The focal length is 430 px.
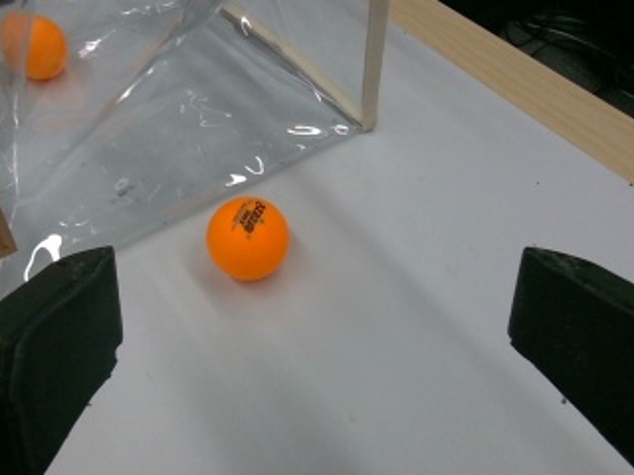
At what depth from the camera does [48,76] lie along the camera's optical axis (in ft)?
0.924

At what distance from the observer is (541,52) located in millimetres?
1500

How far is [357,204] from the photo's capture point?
253 millimetres

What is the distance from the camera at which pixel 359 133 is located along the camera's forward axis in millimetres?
287

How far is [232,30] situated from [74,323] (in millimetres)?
329

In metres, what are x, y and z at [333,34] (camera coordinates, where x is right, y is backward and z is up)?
(0.013, -0.343, 0.161)

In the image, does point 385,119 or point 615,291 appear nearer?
point 615,291

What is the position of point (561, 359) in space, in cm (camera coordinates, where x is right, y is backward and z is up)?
(4.4, -8.2, -2.2)

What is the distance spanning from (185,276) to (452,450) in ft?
0.474

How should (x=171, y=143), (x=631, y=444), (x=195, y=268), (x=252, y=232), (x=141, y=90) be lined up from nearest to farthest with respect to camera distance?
1. (x=631, y=444)
2. (x=252, y=232)
3. (x=195, y=268)
4. (x=171, y=143)
5. (x=141, y=90)

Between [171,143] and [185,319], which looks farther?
[171,143]

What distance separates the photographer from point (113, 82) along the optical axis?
0.957ft

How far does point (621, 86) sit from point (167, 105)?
159.4 cm

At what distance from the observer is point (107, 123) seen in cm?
26.8

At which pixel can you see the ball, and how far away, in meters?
(250, 238), 0.189 meters

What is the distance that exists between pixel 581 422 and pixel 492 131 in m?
0.185

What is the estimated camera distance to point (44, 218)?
0.733ft

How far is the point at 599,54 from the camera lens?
1503 mm
